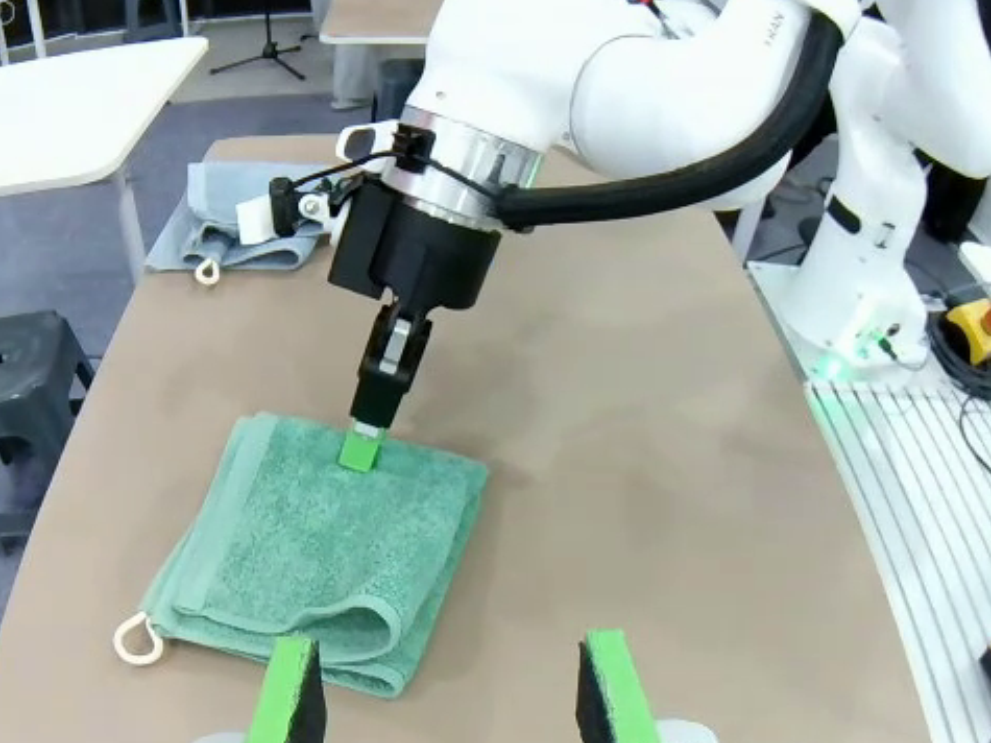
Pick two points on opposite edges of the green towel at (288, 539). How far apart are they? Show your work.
True span ~ 17.3 cm
Edges: (199, 515), (449, 584)
Apparent span = sqrt((449 - 199)**2 + (584 - 515)**2) = 259 px
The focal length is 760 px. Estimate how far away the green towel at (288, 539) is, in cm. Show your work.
Depth = focal length * true span / apparent span = 760 * 17.3 / 259 = 50.8 cm
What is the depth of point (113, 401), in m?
0.56
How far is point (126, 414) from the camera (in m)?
0.55
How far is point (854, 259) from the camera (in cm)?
77.1
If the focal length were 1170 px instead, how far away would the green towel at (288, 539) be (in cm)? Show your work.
Depth = focal length * true span / apparent span = 1170 * 17.3 / 259 = 78.2 cm
